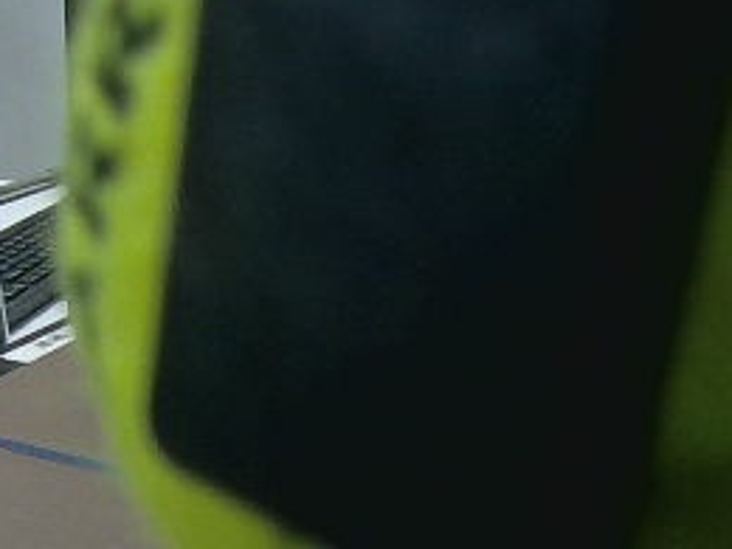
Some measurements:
Input: Estimate the real-world distance between the surface at <502, 114> and the surface at <651, 347>.
Output: roughly 1.8 cm
Input: Quick one: depth of the surface at <32, 536>?
Output: roughly 61.9 cm
Input: The surface at <505, 173> is how far from the camera?
Output: roughly 8.1 cm
Input: Is the surface at <282, 454> at less than 4 cm from the camera? Write 1 for yes and 0 for no.
Output: 0
Input: what depth is the surface at <401, 530> at
Output: roughly 8.9 cm
Input: Where along the depth axis is the surface at <547, 175>, counting from the camera?
Output: roughly 8.1 cm
